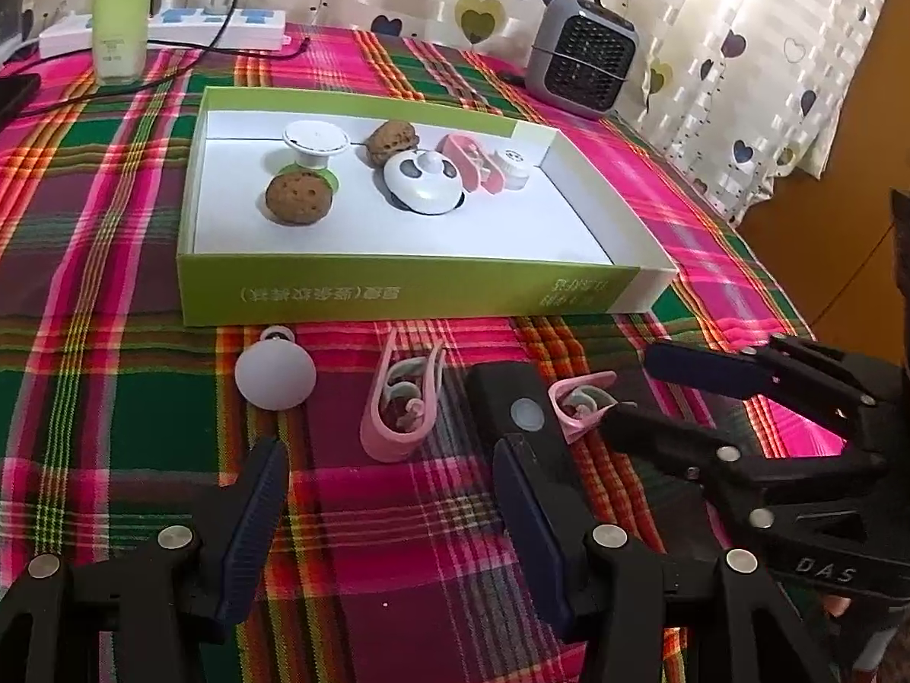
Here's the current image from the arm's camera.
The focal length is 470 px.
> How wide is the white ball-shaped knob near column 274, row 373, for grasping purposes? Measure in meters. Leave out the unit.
0.024
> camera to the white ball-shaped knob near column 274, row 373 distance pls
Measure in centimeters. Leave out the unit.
14.0
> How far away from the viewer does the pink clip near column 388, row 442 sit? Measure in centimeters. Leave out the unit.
13.8
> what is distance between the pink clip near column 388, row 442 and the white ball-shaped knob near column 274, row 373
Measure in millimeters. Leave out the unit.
40
